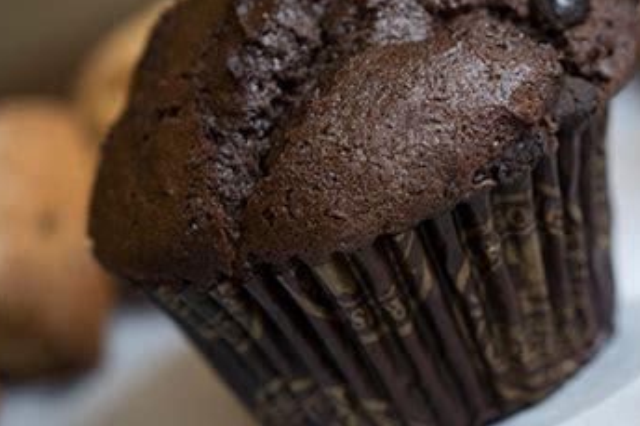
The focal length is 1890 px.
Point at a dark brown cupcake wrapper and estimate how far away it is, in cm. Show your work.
Pixel: (423, 315)
Edges: (233, 389), (609, 244)
Apparent size = √((609 - 233)² + (389 - 244)²) = 403 px
Actual size ≈ 5.9 cm
Distance from the camera = focal length · actual size / apparent size = 1890 · 5.9 / 403 = 27.7 cm
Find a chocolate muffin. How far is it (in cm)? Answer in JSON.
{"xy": [376, 162], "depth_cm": 25.2}
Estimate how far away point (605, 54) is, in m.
0.27
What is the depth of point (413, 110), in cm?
25.3
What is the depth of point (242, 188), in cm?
26.2
